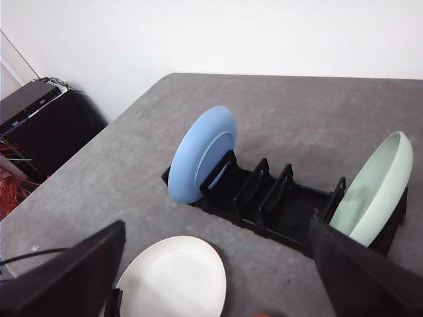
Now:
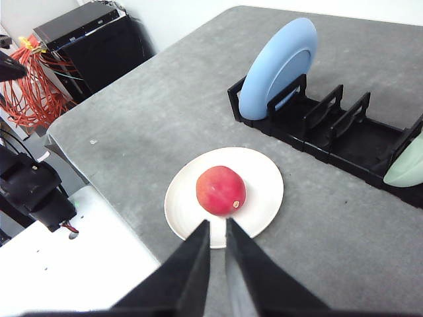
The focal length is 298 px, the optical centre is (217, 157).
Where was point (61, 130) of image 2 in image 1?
[2, 238]
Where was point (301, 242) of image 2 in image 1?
out of view
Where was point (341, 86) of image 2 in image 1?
[264, 159]
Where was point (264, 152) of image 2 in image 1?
[207, 234]
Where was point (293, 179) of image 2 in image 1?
[237, 263]
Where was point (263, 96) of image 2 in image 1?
[192, 183]
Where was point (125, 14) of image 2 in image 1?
[67, 89]
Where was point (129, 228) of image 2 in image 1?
out of view
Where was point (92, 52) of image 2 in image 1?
[38, 132]
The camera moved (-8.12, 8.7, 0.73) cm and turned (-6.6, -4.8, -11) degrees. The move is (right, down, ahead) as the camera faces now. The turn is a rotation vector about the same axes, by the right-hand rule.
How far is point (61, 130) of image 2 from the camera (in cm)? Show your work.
In image 1: (2, 238)
Lens distortion: small
Corrected for the turn = (2, 238) rotated by (6.6, 4.8, 11) degrees = (33, 162)
Parallax in y = 162 - 130 = 32 px
Pixels from centre = 162 - 157 = 5 px
Depth = (focal length · move down - pixels from centre · move ahead) / parallax = (298 · 8.7 - 5 · 0.73) / 32 = (2592.6 - 3.65) / 32 = 2588.95 / 32 = 80.9 cm
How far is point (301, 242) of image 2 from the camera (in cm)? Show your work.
In image 1: out of view, so can't triangulate
Estimated depth ≈ 42.7 cm
